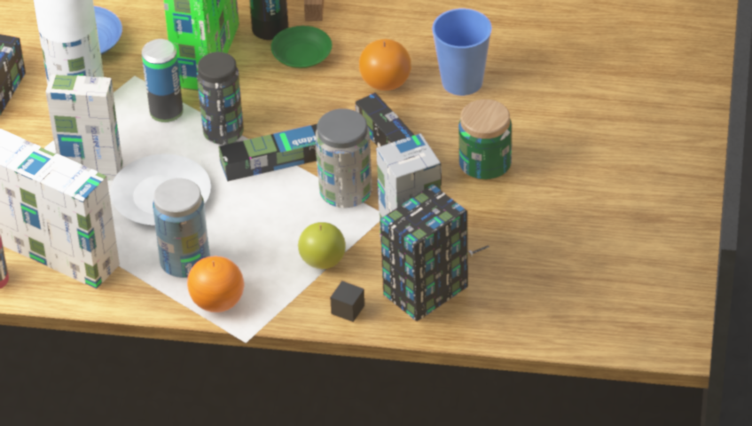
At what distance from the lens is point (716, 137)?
4030 mm

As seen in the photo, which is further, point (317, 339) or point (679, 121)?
point (679, 121)

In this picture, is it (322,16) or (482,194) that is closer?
(482,194)

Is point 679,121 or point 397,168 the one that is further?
point 679,121

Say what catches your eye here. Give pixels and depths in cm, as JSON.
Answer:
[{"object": "box", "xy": [85, 122], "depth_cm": 391.7}, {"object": "can", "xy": [162, 81], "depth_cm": 401.8}]

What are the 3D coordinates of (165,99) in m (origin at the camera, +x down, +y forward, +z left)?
(-0.174, 4.046, 0.323)

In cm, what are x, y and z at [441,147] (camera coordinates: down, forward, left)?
(-10.0, 403.1, -10.0)

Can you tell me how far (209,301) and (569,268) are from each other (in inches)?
20.83

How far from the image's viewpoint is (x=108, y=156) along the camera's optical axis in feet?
13.004

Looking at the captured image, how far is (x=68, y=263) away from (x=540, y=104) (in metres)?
0.785

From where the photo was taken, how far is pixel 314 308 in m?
3.806

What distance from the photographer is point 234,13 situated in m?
4.203

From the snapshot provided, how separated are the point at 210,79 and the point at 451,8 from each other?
19.62 inches

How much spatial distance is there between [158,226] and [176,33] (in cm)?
39.8

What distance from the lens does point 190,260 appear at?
3824mm

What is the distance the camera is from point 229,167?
397.1 centimetres

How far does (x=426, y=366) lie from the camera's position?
4.828 meters

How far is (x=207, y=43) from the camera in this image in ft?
13.341
